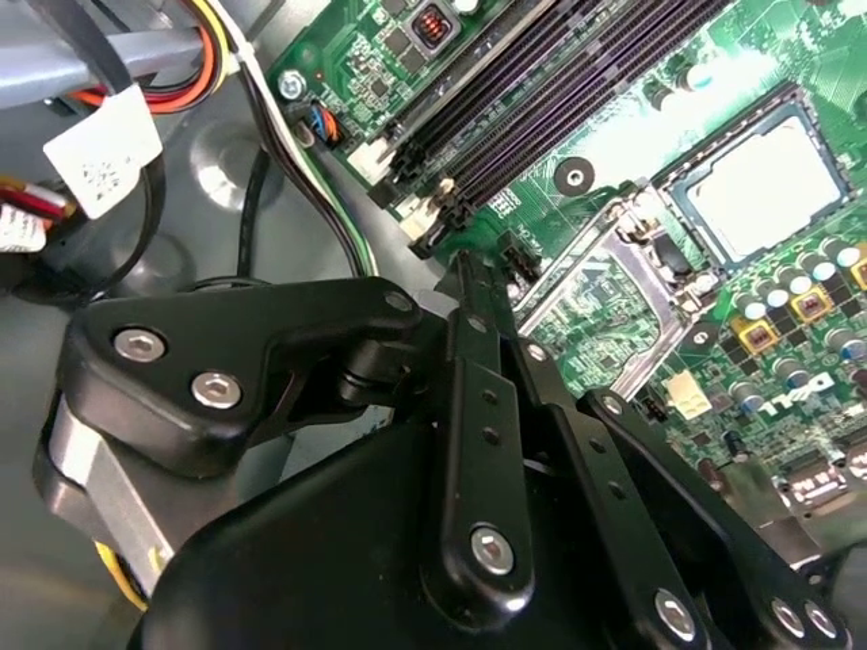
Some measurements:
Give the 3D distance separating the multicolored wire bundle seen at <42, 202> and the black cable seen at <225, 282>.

around 8.4 cm

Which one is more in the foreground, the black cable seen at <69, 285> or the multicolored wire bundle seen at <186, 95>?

the multicolored wire bundle

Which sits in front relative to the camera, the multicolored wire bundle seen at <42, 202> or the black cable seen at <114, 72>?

the black cable

